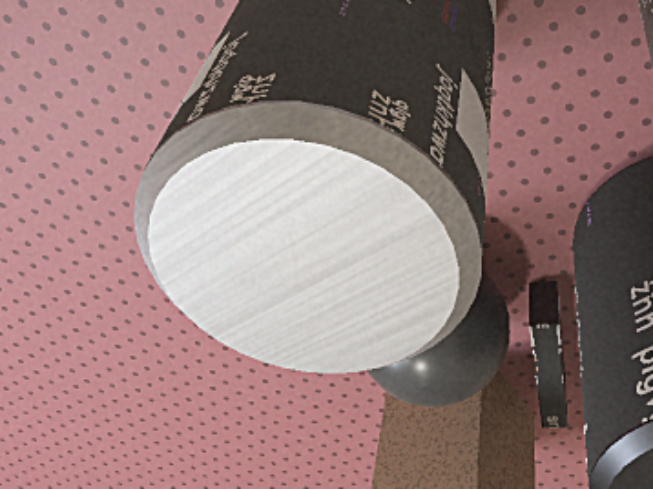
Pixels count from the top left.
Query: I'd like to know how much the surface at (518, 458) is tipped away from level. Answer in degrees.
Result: around 90 deg
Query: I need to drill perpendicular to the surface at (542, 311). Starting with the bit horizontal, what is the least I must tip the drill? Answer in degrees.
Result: around 0 deg
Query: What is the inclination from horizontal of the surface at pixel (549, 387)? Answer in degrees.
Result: around 0 deg
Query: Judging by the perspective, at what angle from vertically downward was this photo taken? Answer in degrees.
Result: around 42 deg
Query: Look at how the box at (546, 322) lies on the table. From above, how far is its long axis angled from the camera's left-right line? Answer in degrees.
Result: around 75 deg
